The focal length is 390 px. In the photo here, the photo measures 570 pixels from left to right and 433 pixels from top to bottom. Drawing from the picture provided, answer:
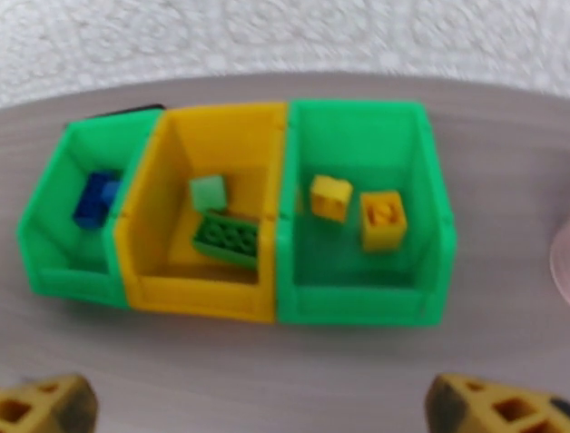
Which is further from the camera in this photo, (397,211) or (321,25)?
(321,25)

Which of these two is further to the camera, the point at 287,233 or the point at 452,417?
the point at 287,233

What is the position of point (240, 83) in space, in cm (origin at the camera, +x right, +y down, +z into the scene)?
(-5.8, -17.3, 47.3)

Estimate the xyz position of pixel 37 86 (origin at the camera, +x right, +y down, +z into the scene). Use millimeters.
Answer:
(-462, -246, 563)

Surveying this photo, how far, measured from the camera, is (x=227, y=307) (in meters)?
0.268

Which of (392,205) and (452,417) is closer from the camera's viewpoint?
(452,417)

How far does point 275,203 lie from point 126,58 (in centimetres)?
41.6

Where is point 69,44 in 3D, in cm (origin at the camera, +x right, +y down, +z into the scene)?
(-34.4, -27.9, 48.7)

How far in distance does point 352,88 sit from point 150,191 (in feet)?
0.910

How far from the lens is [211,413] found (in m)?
0.259

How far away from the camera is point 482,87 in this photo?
0.430 meters

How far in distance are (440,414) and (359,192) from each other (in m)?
0.281

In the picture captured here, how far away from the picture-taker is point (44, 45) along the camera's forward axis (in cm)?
48.6

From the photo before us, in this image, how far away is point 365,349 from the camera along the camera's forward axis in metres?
0.275

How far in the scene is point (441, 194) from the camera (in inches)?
9.89

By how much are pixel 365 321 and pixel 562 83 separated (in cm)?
48.5

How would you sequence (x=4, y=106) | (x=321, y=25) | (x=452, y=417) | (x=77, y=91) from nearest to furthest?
(x=452, y=417) → (x=321, y=25) → (x=77, y=91) → (x=4, y=106)

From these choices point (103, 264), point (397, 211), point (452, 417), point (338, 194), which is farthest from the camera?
point (103, 264)

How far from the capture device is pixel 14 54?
19.57 inches

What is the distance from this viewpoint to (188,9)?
43.7 cm

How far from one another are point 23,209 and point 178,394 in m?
0.327

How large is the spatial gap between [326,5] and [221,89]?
0.175 metres

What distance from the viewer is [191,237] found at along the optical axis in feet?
1.041
